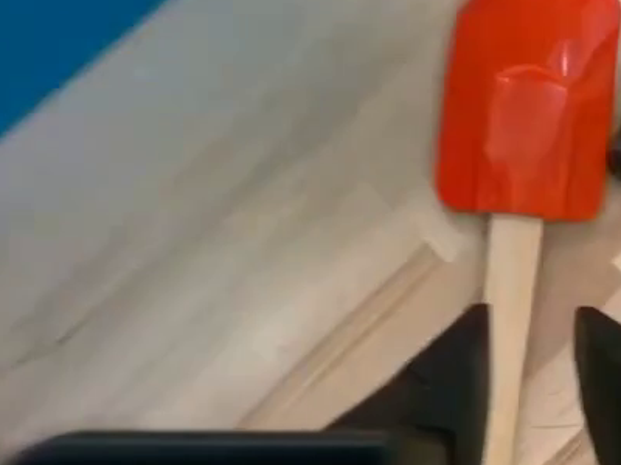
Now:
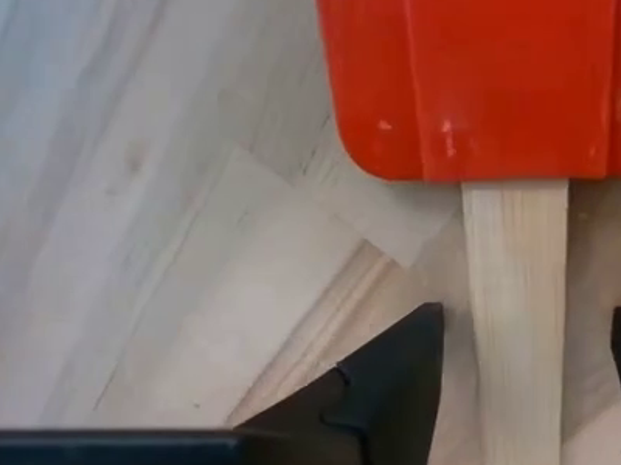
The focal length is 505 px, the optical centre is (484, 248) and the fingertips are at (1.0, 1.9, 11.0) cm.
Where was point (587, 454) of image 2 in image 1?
[532, 397]
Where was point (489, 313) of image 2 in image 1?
[495, 292]
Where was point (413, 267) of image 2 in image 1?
[451, 263]
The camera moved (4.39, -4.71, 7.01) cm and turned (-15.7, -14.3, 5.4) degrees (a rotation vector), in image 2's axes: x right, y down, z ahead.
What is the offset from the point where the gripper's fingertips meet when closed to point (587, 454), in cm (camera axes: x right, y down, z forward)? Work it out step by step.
Same point in image 1: (532, 397)
Lens distortion: small
With the camera's turn undone = (532, 397) rotated by (15.7, 14.3, -5.4) degrees = (669, 247)
Disparity in y = 247 - 454 = -207 px
Pixels from centre = 247 - 248 = -1 px
Depth = (focal length * move down - pixels from centre * move ahead) / disparity = (505 * (-4.71) - (-1) * 7.01) / (-207) = (-2378.55 - (-7.01)) / (-207) = -2371.54 / (-207) = 11.5 cm
Right of the camera = (x - centre x) * depth / focal length = (587 - 484) * 11.5 / 505 = 2.3 cm
Down from the camera = (y - centre y) * depth / focal length = (454 - 248) * 11.5 / 505 = 4.7 cm
Offset = (right, down, depth) - fingertips = (2.3, 4.7, 11.5) - (1.0, 1.9, 11.0) = (1.3, 2.8, 0.5) cm
If I closed now, would that point be between the fingertips? no
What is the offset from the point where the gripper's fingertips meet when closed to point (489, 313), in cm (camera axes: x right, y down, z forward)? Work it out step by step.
Same point in image 1: (495, 292)
Lens distortion: small
With the camera's turn undone = (495, 292) rotated by (15.7, 14.3, -5.4) degrees = (624, 143)
Disparity in y = 143 - 313 = -170 px
Pixels from centre = 143 - 248 = -105 px
Depth = (focal length * move down - pixels from centre * move ahead) / disparity = (505 * (-4.71) - (-105) * 7.01) / (-170) = (-2378.55 - (-736.05)) / (-170) = -1642.5 / (-170) = 9.7 cm
Right of the camera = (x - centre x) * depth / focal length = (489 - 484) * 9.7 / 505 = 0.1 cm
Down from the camera = (y - centre y) * depth / focal length = (313 - 248) * 9.7 / 505 = 1.2 cm
Offset = (right, down, depth) - fingertips = (0.1, 1.2, 9.7) - (1.0, 1.9, 11.0) = (-0.9, -0.7, -1.3) cm
If I closed now, would that point be between the fingertips? maybe
